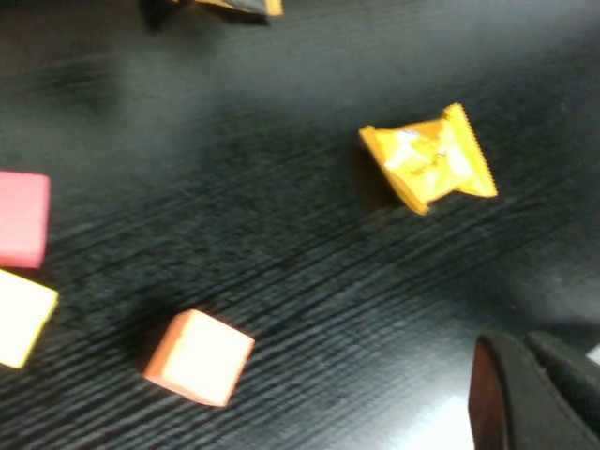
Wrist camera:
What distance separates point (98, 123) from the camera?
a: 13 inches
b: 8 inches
a
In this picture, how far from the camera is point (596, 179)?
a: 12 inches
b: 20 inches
b
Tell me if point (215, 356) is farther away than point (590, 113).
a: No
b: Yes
a
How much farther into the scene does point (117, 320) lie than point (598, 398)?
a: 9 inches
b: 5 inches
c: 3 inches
a
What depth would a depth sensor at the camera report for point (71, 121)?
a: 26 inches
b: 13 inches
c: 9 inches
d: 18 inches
b
